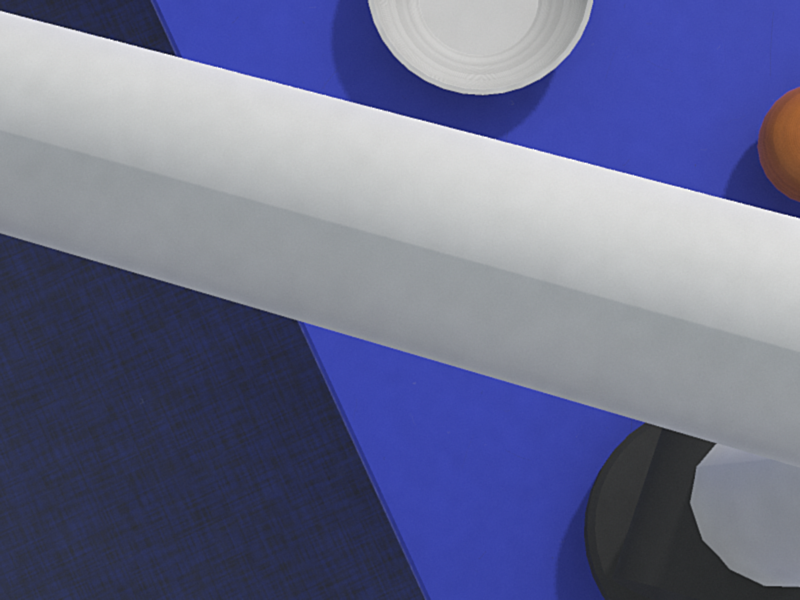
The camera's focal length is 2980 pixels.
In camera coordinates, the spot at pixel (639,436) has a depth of 5ft.
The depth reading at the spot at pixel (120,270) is 9ft.
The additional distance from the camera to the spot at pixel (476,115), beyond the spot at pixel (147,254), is 2ft.
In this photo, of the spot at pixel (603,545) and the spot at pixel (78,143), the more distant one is the spot at pixel (603,545).
